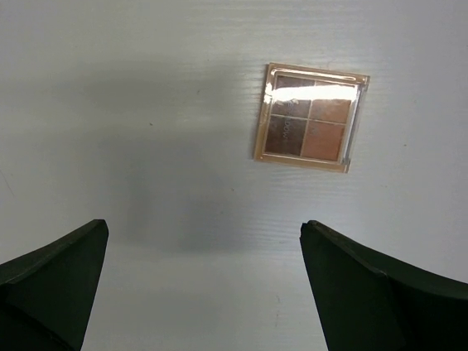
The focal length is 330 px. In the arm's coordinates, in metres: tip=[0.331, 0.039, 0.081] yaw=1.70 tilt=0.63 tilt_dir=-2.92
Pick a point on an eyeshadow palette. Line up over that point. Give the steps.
Eyeshadow palette: pixel (311, 106)
Spot straight below the gripper: (212, 177)
Gap right in the picture ≈ 0.068 m
Gap up in the picture ≈ 0.053 m
Picture right, in the arm's axes = (cos(yaw), sin(yaw)) = (cos(1.70), sin(1.70)) = (-0.129, 0.992)
Picture up, in the arm's axes = (-sin(yaw), cos(yaw)) = (-0.992, -0.129)
Move = gap right × picture right + gap up × picture up = 0.068 × (-0.129, 0.992) + 0.053 × (-0.992, -0.129) = (-0.061, 0.061) m
Target = tip + move = (0.331, 0.039) + (-0.061, 0.061) = (0.270, 0.100) m
Distance to move = √((-0.061)² + 0.061²) = 0.086 m
Lined up to begin with (within 0.02 m)? 0.086 ≥ 0.02, so no
